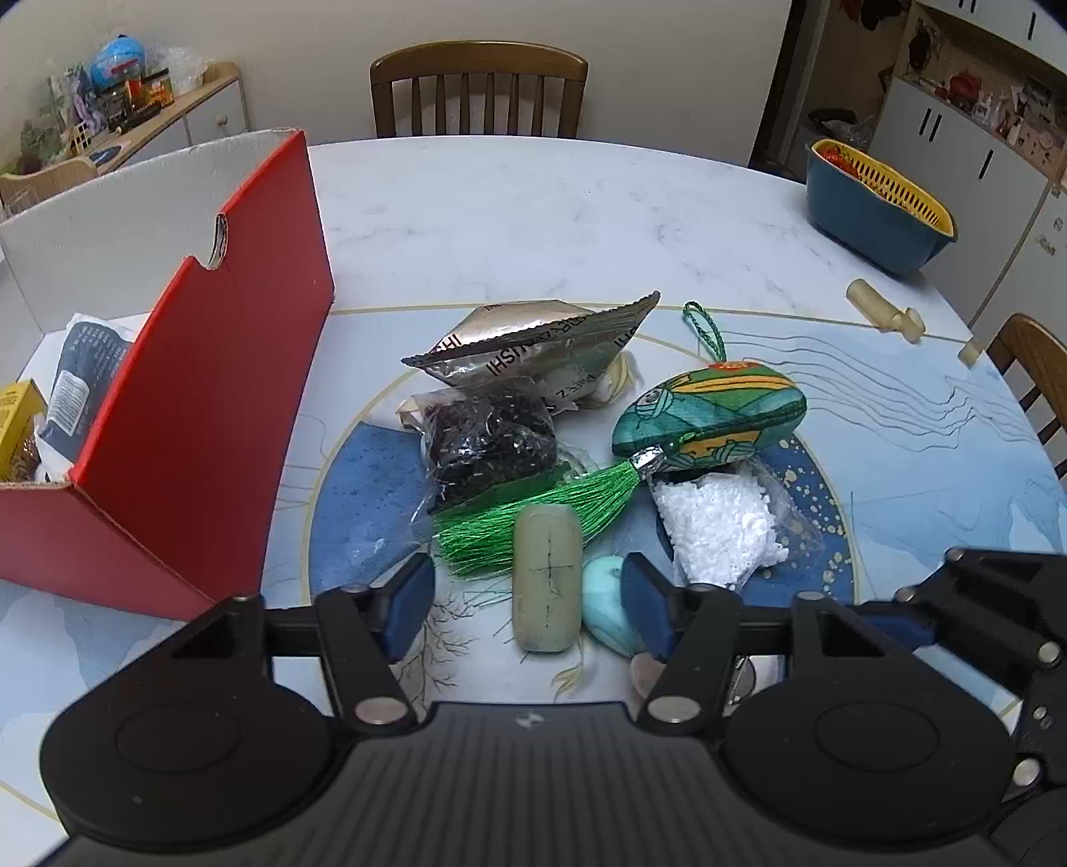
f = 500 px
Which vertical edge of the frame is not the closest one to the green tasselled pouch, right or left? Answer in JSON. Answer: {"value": "left"}
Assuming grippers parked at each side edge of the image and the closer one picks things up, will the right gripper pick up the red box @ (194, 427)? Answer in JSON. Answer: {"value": "no"}
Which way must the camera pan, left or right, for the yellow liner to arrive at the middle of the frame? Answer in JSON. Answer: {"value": "right"}
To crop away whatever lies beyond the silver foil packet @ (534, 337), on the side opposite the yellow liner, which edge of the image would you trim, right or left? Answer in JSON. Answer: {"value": "left"}
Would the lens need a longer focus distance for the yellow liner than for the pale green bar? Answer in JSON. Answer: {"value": "yes"}
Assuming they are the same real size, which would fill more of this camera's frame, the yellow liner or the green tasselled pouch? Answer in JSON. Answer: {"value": "the green tasselled pouch"}
